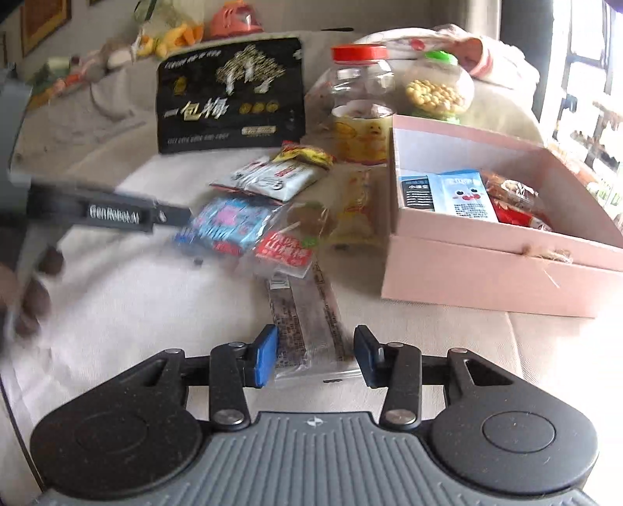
Is the open pink cardboard box near 487,269 or is the white snack packet near 273,177 the farther one from the camera?
[A] the white snack packet
[B] the open pink cardboard box
Answer: A
Tell me the distance from the viewpoint to the red lid near 360,53.
[A] 0.414 m
[B] 0.155 m
[C] 0.675 m
[D] 0.254 m
Answer: D
What is the direct line distance between the green lid near 441,58 and the open pink cardboard box near 487,269?
[A] 0.561 m
[B] 0.264 m
Answer: B
Quick sanity check: the surface at 460,392 more than 0.05 m out from the camera?
[A] No
[B] Yes
Answer: B
how far away is the green lid near 441,58 from the camera in this shot
[A] 0.250 m
[B] 0.167 m
Answer: A
Determine whether the surface at 204,406 or the surface at 290,86 is closer to the camera.
[A] the surface at 290,86
[B] the surface at 204,406
Answer: B
